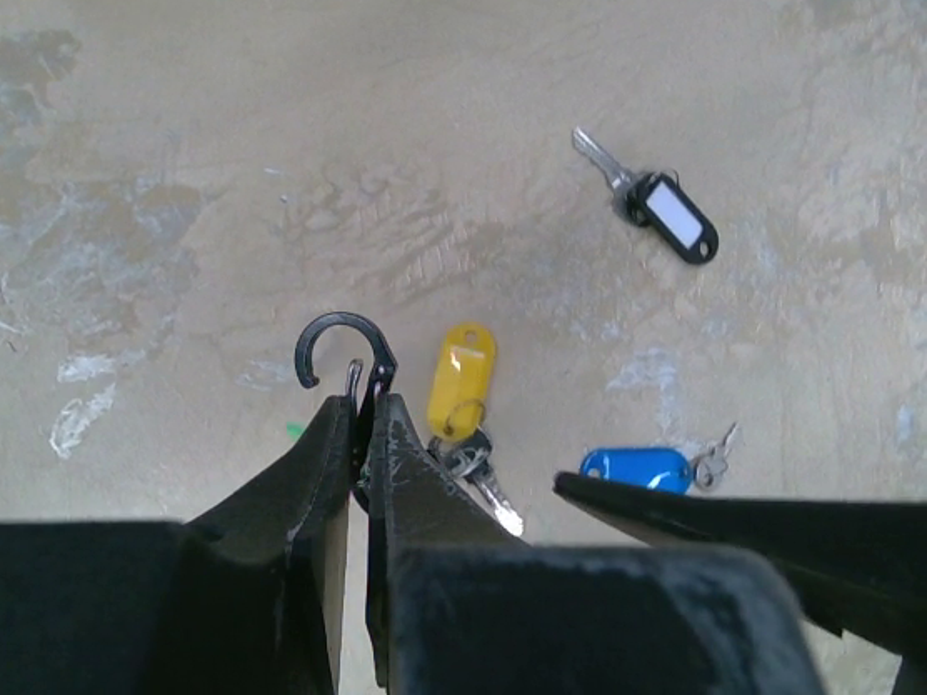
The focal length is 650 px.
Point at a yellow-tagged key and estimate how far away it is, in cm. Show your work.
Position in the image: (469, 349)
Edge pixels: (450, 440), (472, 323)
Apparent size = √((472 - 450)² + (440 - 323)²) = 119 px
Physical size ≈ 4.9 cm
Distance = focal length × physical size / apparent size = 650 × 4.9 / 119 = 26.8 cm
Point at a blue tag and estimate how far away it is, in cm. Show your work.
Position in the image: (654, 469)
Edge pixels: (585, 457), (692, 473)
Apparent size = √((692 - 585)² + (473 - 457)²) = 108 px
Physical size ≈ 4.7 cm
Distance = focal length × physical size / apparent size = 650 × 4.7 / 108 = 28.3 cm
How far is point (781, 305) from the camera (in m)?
0.29
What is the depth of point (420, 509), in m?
0.08
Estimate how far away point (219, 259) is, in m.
0.27
